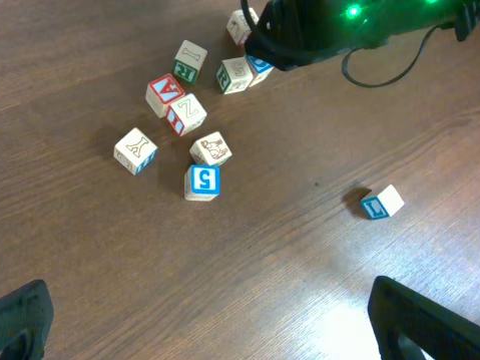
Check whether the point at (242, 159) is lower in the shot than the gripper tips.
No.
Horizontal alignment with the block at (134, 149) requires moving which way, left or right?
Hmm, left.
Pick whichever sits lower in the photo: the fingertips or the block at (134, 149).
In the photo, the fingertips appear lower than the block at (134, 149).
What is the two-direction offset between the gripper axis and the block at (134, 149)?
The gripper should go 0.075 m left and 0.040 m down.
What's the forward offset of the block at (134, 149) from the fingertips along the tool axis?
The block at (134, 149) is 0.228 m ahead.
